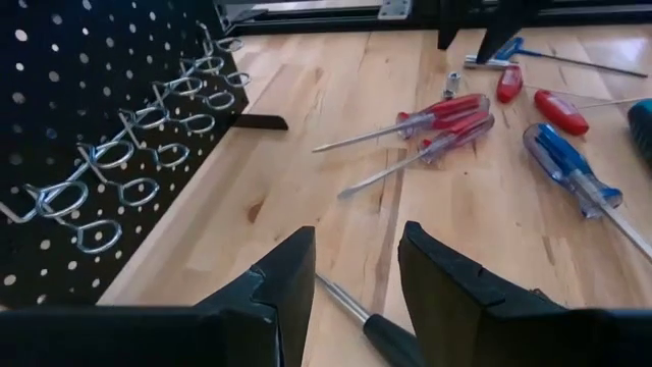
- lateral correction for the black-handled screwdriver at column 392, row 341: right
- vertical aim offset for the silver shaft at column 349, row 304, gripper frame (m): 0.111 down
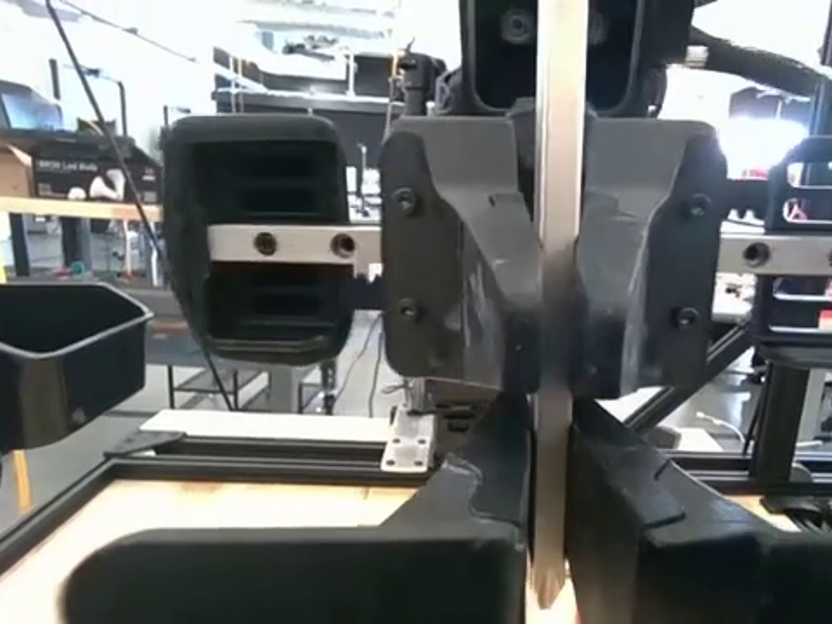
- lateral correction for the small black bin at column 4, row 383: left
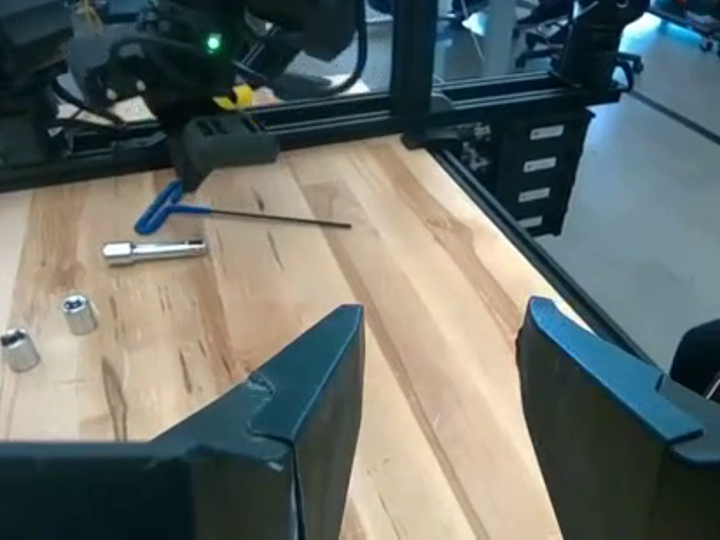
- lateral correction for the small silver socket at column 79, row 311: left
